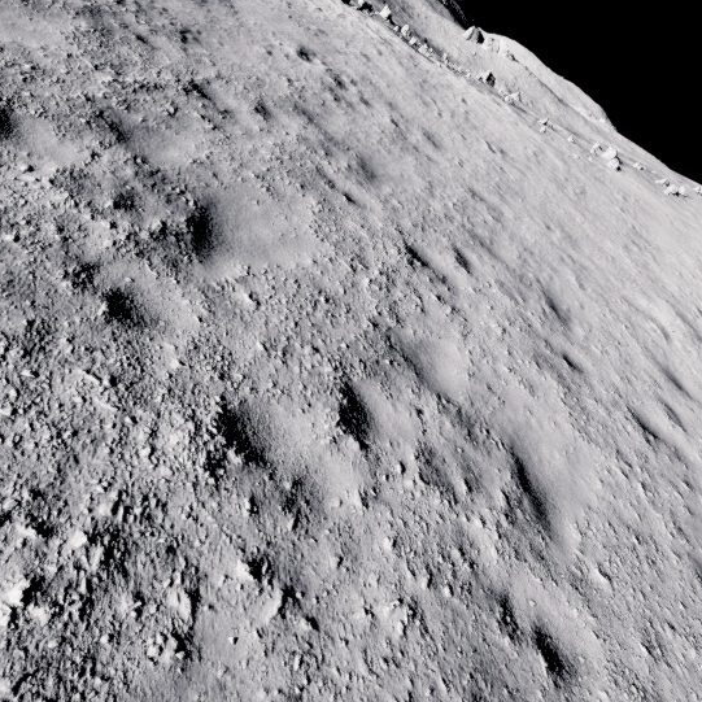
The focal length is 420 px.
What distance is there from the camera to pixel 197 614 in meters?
2.22

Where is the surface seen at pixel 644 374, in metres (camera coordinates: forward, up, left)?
(6.99, -0.39, -5.02)

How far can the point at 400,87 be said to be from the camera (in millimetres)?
12740

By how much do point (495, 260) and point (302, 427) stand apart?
5.52 metres

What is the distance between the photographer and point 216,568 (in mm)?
2392

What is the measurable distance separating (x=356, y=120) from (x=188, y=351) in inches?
302

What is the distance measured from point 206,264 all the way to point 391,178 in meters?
4.87

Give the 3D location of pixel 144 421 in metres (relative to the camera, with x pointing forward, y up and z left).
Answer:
(2.73, -0.45, 1.34)

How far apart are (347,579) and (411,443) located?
136 centimetres

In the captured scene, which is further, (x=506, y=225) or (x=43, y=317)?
(x=506, y=225)

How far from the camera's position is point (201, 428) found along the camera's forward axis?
2.88 meters

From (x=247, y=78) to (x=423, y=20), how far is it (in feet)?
302

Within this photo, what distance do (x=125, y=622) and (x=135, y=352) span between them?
168 centimetres

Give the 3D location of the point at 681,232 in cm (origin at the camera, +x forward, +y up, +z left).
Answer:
(1423, 415, -1158)

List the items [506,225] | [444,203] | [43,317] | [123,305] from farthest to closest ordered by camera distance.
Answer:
1. [506,225]
2. [444,203]
3. [123,305]
4. [43,317]

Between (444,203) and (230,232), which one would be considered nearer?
(230,232)

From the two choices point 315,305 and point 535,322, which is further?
point 535,322

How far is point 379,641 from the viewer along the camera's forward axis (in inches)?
101

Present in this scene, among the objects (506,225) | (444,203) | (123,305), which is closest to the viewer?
(123,305)

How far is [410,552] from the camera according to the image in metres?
3.05

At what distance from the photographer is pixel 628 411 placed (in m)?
5.98

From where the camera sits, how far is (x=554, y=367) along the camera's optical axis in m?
5.83

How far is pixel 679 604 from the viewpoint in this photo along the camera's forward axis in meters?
3.96
